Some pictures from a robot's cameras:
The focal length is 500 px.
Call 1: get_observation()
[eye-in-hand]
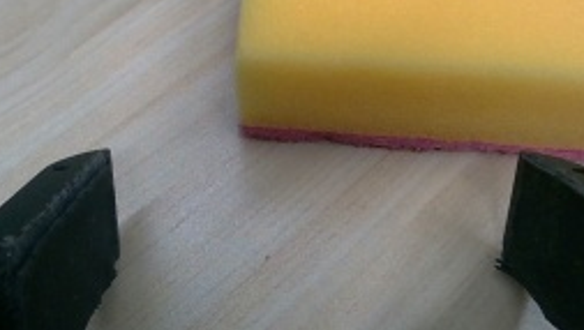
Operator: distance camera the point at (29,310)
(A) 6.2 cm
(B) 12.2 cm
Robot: (A)
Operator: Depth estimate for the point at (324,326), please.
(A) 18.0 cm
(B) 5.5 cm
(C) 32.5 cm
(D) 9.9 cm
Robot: (D)
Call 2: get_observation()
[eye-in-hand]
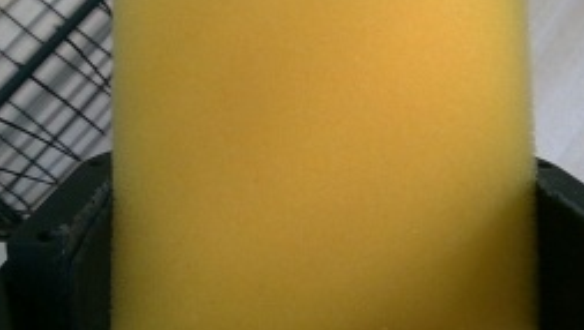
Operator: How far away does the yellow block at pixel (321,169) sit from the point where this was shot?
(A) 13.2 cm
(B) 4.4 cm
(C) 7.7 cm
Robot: (C)
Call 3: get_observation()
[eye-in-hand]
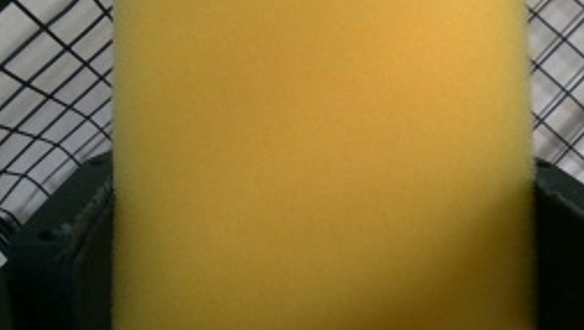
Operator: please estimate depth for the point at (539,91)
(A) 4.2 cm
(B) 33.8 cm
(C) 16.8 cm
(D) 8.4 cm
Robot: (C)
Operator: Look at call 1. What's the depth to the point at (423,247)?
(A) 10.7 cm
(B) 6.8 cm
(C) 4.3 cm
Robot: (A)
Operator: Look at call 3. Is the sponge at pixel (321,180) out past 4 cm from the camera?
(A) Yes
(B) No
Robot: (A)
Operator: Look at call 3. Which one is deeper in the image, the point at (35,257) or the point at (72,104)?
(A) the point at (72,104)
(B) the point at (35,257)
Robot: (A)
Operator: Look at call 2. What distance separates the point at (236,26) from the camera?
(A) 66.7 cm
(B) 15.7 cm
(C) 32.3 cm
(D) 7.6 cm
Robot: (D)
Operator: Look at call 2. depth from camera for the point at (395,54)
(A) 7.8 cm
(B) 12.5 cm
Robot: (A)
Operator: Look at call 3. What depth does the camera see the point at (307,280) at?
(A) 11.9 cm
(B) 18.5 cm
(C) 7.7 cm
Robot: (C)
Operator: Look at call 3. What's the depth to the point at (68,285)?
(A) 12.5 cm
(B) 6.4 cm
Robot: (B)
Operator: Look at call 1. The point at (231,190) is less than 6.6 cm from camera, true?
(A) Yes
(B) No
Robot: (B)
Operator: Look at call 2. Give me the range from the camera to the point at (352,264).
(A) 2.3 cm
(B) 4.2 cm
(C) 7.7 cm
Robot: (C)
